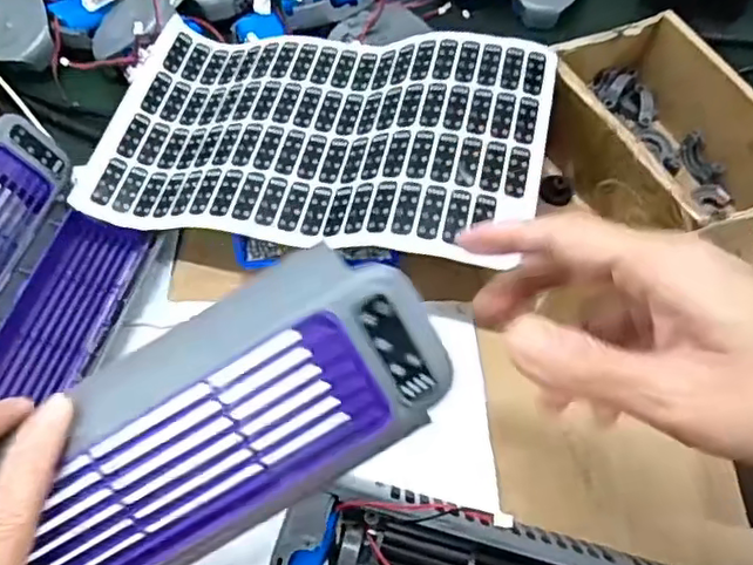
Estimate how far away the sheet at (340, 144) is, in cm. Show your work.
Opposite edges: (115, 113), (545, 156)
Real size ≈ 29.3 cm
Apparent size = √((545 − 115)² + (156 − 113)²) = 432 px
Focal length ≈ 700 px
Distance from the camera = focal length × real size ÷ apparent size = 700 × 29.3 ÷ 432 = 47.5 cm
